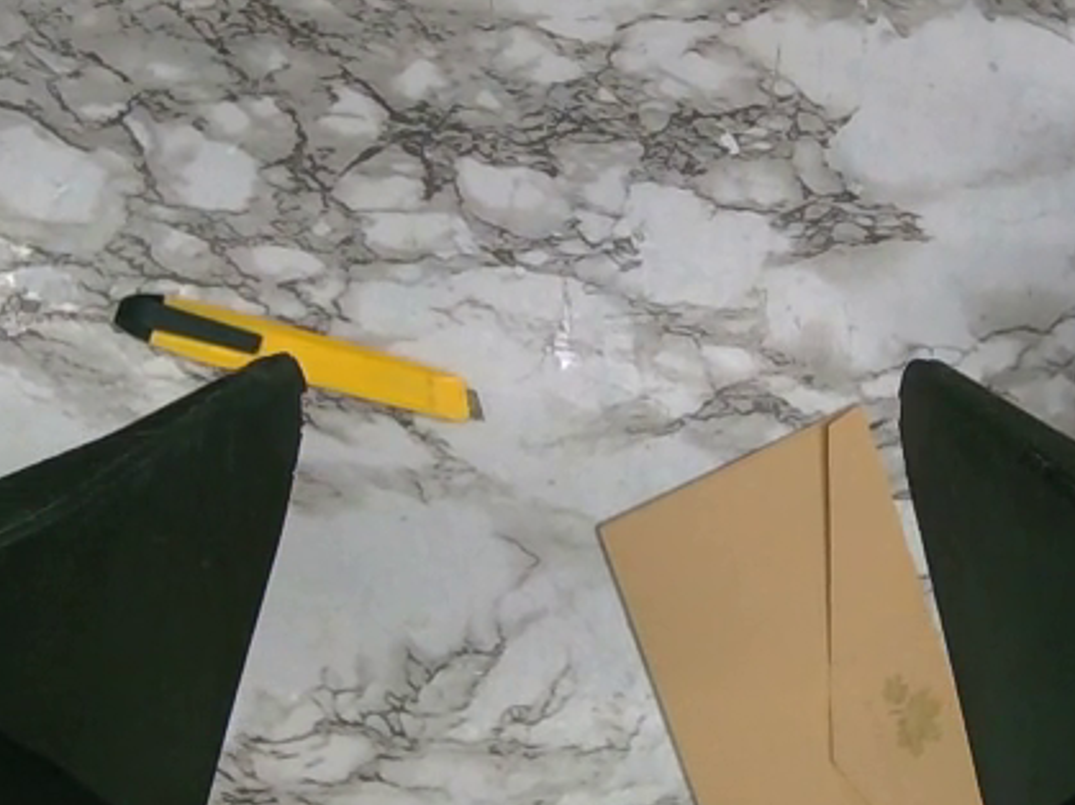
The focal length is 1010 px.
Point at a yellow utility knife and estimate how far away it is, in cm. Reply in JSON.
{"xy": [193, 331], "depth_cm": 28.4}
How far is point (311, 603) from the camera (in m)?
0.297
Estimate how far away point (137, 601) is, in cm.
10.0
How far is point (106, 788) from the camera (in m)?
0.095
